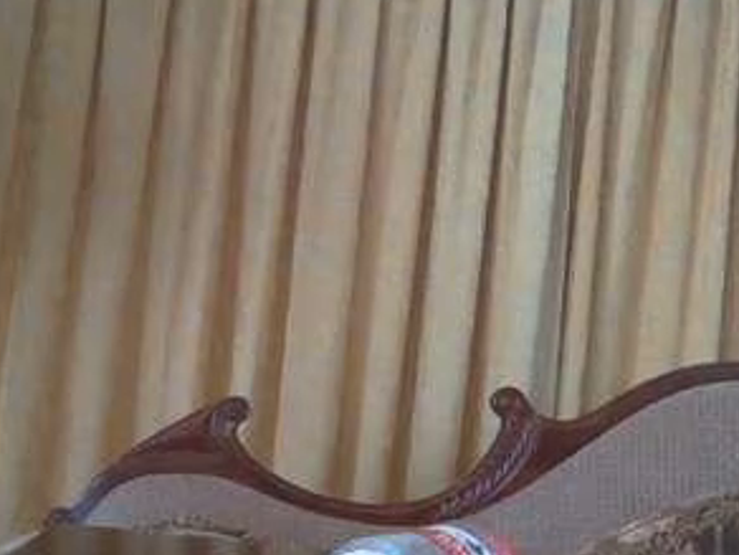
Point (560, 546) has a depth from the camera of 190 centimetres.
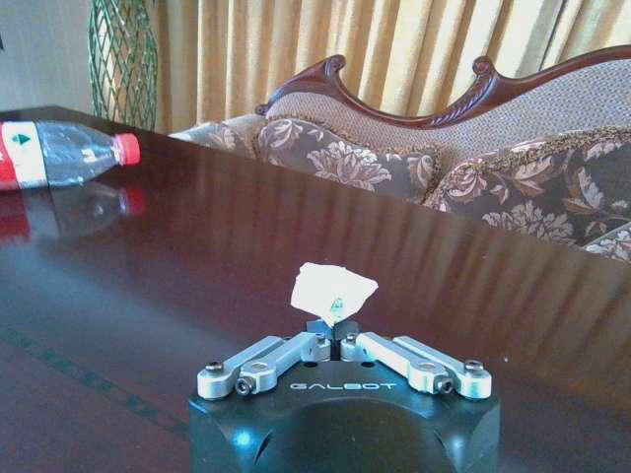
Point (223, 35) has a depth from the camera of 227 centimetres.
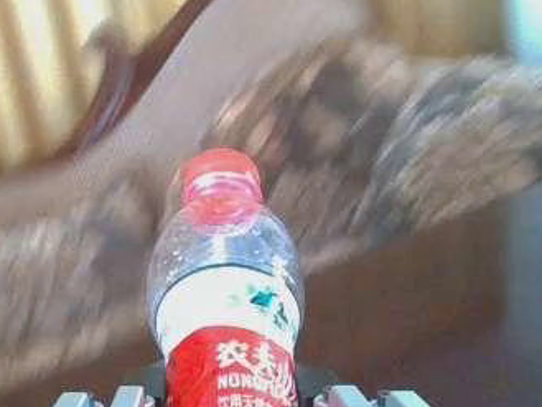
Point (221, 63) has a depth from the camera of 157 centimetres.
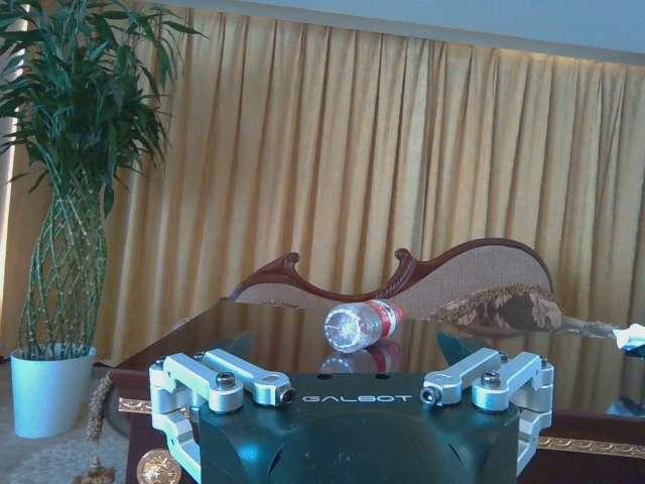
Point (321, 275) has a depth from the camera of 253 centimetres.
